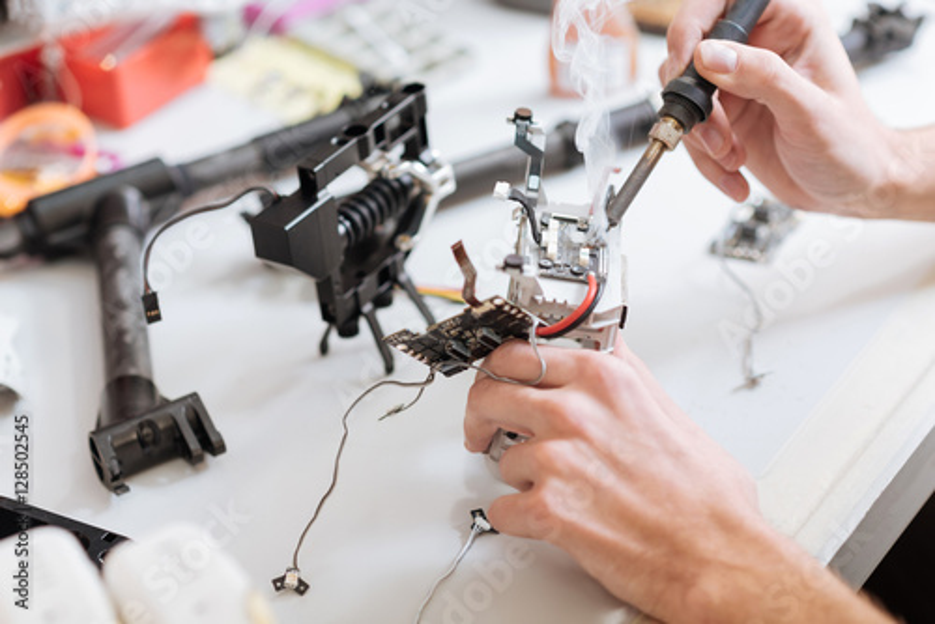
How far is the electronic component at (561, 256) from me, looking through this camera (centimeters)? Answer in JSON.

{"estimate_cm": 64.7}

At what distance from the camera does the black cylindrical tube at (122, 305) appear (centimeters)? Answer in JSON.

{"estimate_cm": 77.0}

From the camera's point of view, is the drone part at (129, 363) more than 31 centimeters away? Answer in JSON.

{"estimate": true}

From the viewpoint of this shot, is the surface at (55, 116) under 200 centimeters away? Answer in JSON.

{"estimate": true}

